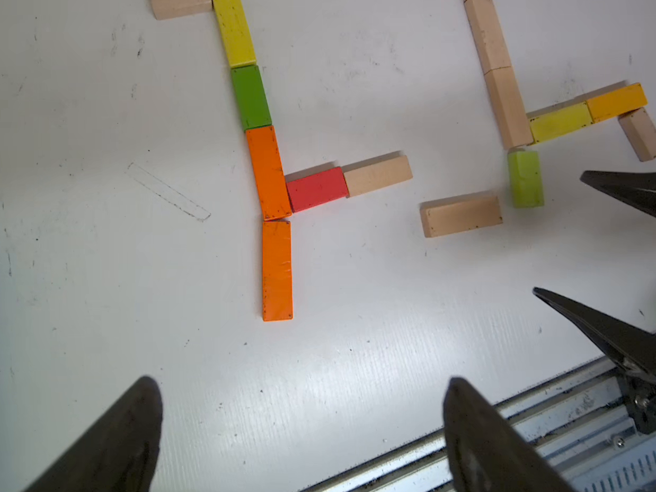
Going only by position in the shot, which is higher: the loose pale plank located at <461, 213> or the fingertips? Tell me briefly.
In the shot, the loose pale plank located at <461, 213> appears higher than the fingertips.

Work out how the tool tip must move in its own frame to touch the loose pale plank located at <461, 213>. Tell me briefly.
Move 171mm right, 99mm down and 270mm forward.

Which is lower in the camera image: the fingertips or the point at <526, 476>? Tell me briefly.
In the camera image, the point at <526, 476> appears lower than the fingertips.

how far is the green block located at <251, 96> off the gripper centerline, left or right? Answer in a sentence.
The arm's lateral step to align the jaws with the green block located at <251, 96> is 52mm left.

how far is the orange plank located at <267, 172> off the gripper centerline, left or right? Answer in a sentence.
The arm's lateral step to align the jaws with the orange plank located at <267, 172> is 35mm left.

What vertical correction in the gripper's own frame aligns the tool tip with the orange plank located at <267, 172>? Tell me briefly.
It's 52mm down in the gripper's frame.

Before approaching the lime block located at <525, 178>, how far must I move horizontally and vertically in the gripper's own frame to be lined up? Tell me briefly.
Move the gripper 251mm right and 75mm down.

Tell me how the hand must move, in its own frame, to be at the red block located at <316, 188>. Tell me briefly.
Go 13mm right, 67mm down and 259mm forward.

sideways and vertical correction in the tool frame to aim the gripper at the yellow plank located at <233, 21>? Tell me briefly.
You'd move 73mm left and 73mm up.

